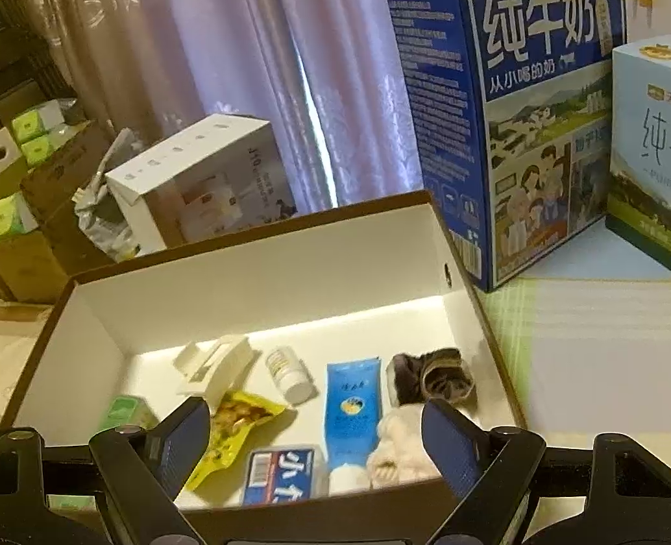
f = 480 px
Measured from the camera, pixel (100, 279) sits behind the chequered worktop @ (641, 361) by 78 millimeters.
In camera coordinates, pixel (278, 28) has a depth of 1256 millimeters.
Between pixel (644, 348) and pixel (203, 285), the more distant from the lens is pixel (203, 285).
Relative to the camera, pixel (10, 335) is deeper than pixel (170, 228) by 562 millimeters.
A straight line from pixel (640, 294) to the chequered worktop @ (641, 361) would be 82 millimeters long.
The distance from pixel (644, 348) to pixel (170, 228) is 487 millimeters.
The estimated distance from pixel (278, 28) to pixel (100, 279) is 1095 millimeters.
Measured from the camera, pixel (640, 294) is 396 millimeters away.
